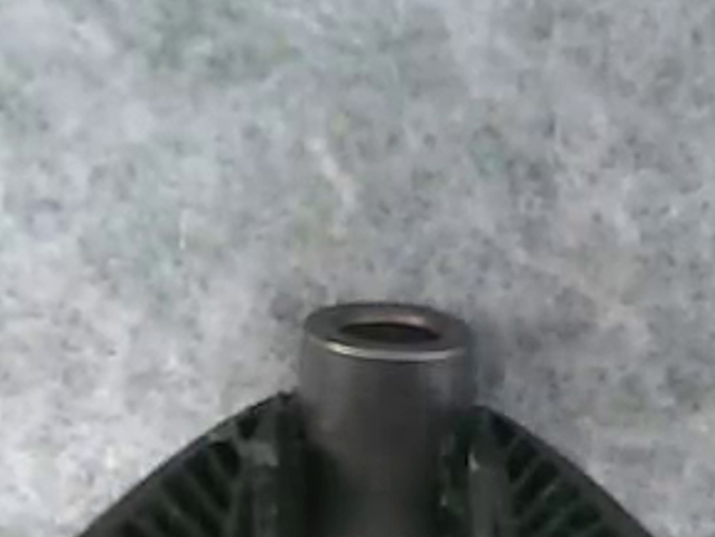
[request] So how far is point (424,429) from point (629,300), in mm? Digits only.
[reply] 27
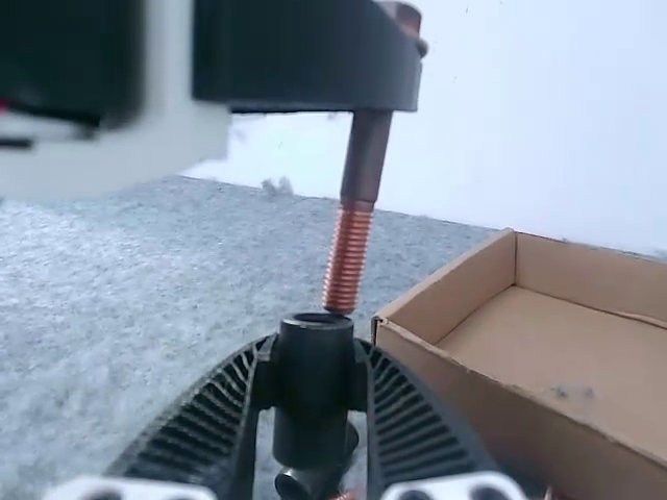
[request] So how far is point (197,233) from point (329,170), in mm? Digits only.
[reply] 171
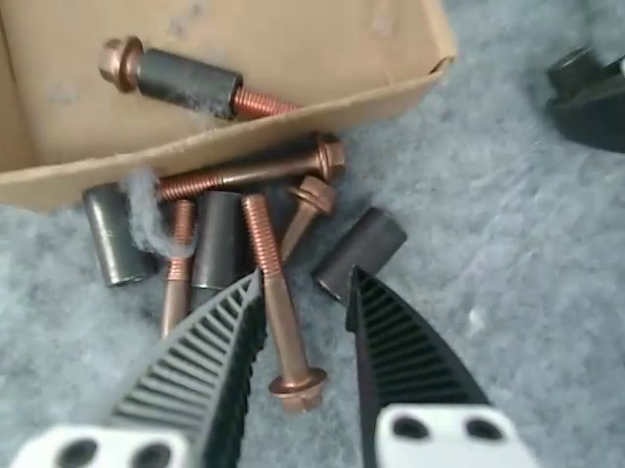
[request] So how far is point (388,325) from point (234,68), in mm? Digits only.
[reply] 136
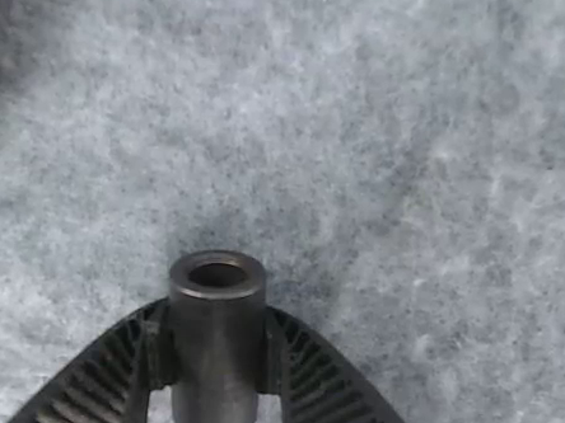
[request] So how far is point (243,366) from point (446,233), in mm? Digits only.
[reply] 53
